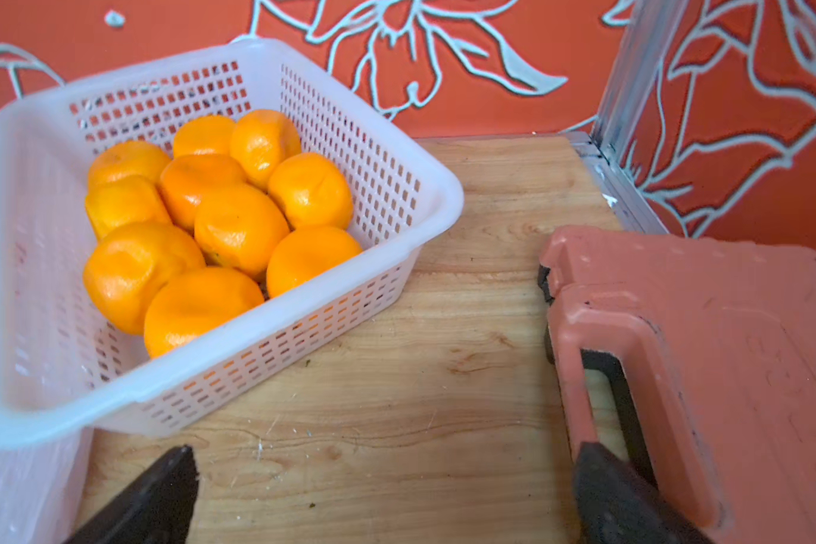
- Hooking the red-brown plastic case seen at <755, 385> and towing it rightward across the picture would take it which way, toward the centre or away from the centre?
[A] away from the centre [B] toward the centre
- A
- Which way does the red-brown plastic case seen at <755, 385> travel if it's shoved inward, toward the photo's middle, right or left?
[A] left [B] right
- A
